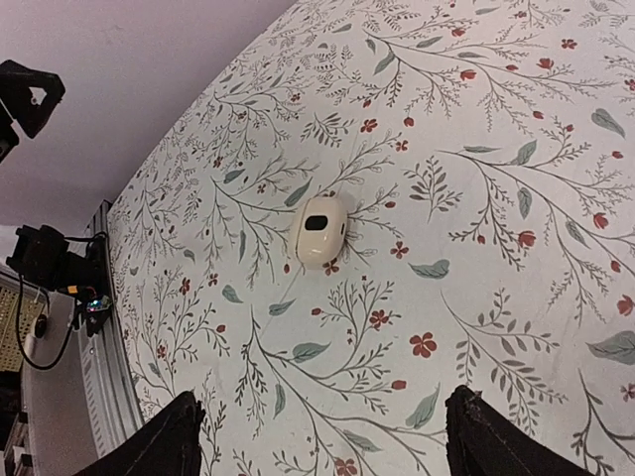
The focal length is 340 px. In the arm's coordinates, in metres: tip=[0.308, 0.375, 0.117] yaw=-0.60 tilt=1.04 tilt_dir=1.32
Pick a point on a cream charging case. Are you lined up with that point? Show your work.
Cream charging case: at (318, 227)
Spot straight below the gripper: (420, 401)
Offset right in the image ≈ -0.054 m
Offset up in the image ≈ 0.125 m
Image right, in the arm's axes = (cos(yaw), sin(yaw)) = (cos(-0.60), sin(-0.60)) = (0.825, -0.565)
Image up, in the arm's axes = (-sin(yaw), cos(yaw)) = (0.565, 0.825)
Move = offset right * image right + offset up * image up = -0.054 * (0.825, -0.565) + 0.125 * (0.565, 0.825) = (0.026, 0.134) m
Target = tip + move = (0.308, 0.375) + (0.026, 0.134) = (0.334, 0.509) m
Distance to move = sqrt(0.026^2 + 0.134^2) = 0.136 m
Lined up (within 0.02 m)? 0.136 >= 0.02, so no
